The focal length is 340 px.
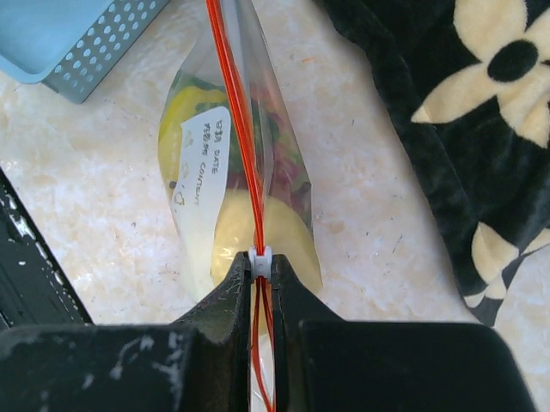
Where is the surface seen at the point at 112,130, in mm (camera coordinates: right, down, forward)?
(-178, -85, 365)

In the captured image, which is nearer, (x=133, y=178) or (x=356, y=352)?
(x=356, y=352)

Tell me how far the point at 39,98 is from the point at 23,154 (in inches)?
2.46

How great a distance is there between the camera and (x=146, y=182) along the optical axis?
366 millimetres

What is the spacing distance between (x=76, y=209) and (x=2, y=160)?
0.09 meters

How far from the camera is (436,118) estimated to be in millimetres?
322

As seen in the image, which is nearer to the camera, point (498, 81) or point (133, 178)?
point (498, 81)

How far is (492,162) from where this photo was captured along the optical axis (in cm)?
29.8

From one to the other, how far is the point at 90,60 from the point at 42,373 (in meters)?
0.37

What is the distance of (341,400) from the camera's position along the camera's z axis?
0.097ft

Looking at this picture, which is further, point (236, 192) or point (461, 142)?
point (461, 142)

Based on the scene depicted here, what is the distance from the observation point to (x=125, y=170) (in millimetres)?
364

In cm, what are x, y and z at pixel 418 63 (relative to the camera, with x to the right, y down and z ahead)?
(13.5, -13.7, 31.3)

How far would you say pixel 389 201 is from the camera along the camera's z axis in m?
0.40

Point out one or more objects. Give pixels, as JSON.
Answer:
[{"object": "bag", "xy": [279, 215]}]

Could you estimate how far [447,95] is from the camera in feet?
1.00

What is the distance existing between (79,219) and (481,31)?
1.353 ft

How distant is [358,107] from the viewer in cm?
40.3
